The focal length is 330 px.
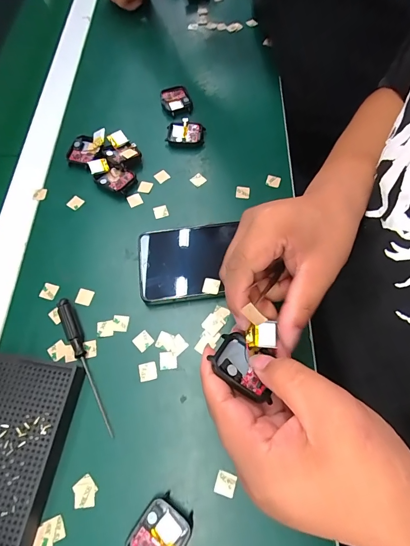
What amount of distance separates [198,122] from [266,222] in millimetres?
258

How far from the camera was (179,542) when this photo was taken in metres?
0.261

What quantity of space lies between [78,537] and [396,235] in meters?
0.332

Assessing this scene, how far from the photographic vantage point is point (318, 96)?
0.464m

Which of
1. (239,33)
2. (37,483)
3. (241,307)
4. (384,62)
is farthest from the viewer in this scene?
(239,33)

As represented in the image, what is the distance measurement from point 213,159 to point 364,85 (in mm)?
229

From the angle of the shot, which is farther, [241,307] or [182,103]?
[182,103]

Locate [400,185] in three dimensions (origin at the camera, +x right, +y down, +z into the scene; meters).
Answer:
(0.144, -0.065, 0.238)

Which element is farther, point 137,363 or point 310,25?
point 310,25

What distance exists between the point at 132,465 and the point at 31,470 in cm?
7.6

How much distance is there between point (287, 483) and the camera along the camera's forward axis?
17.4 cm

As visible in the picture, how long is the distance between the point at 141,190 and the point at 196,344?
194mm

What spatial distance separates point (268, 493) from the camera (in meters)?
0.177

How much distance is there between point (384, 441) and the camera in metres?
0.172

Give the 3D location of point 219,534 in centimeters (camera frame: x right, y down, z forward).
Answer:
(1.1, 19.8, 26.9)

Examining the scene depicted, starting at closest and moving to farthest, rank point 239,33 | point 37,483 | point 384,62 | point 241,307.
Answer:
point 241,307 < point 37,483 < point 384,62 < point 239,33

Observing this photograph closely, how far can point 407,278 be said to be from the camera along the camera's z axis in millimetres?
238

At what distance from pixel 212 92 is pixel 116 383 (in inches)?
15.79

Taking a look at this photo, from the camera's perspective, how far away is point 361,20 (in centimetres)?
37.0

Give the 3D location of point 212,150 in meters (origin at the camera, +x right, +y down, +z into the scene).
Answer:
(0.010, -0.158, 0.418)

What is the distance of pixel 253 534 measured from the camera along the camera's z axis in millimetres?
267

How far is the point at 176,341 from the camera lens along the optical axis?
32.4 cm

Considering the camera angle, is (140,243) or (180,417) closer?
(180,417)
